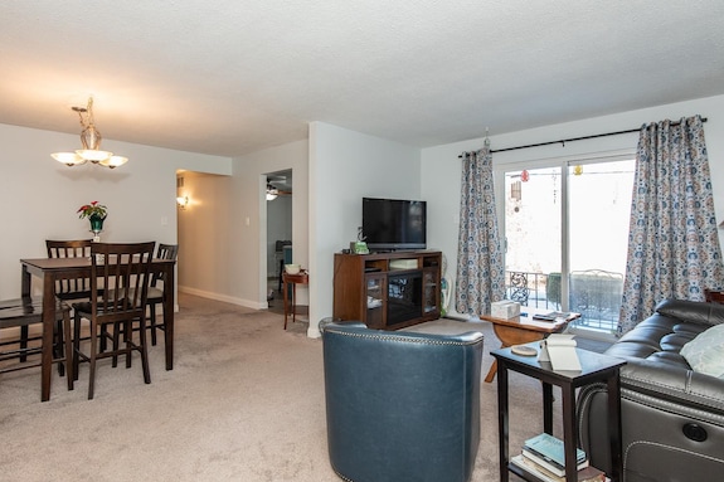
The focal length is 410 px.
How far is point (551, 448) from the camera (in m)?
1.569
